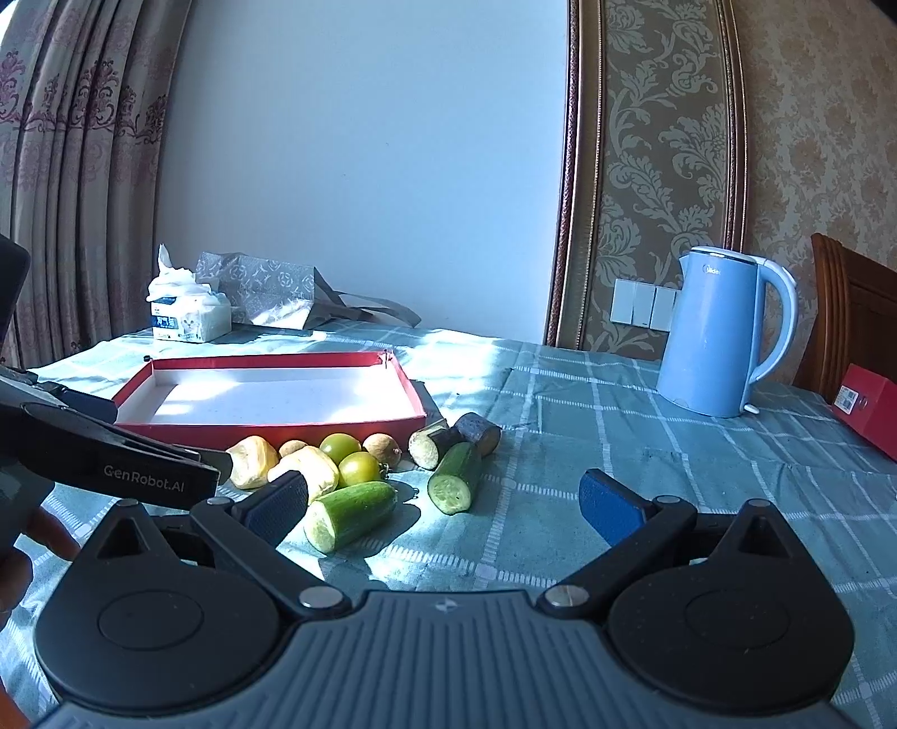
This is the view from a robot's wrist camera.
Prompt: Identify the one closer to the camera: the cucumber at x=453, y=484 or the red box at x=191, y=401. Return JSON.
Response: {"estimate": "cucumber"}

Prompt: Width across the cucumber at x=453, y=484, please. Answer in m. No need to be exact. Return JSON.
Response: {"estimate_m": 0.03}

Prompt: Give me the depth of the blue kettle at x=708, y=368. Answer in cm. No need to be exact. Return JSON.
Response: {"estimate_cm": 50}

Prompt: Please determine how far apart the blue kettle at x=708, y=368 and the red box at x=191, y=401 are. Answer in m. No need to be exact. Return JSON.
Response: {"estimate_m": 0.66}

